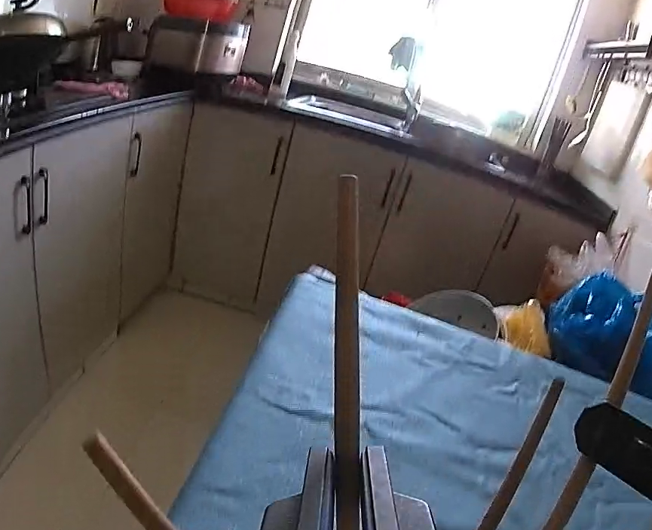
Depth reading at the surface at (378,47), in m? 1.86 m
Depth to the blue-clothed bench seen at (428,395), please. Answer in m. 0.44 m
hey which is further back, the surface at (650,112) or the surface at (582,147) The surface at (582,147)
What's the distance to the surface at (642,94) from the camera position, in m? 1.23 m
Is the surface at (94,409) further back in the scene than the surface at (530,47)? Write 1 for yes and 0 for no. 0
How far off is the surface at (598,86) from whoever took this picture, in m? 1.46 m
